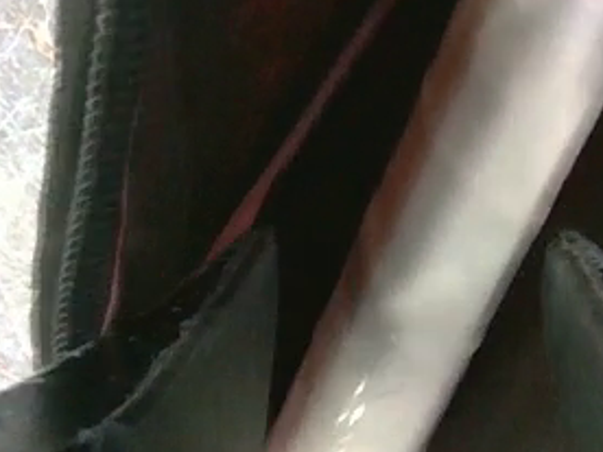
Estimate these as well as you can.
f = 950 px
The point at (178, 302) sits 11.4 cm from the camera.
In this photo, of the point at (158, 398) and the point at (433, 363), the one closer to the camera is the point at (158, 398).
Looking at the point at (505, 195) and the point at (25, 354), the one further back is the point at (25, 354).
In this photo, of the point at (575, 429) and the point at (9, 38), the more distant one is the point at (9, 38).
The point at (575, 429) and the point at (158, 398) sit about 6.1 cm from each other.
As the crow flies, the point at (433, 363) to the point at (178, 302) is 5.8 cm.
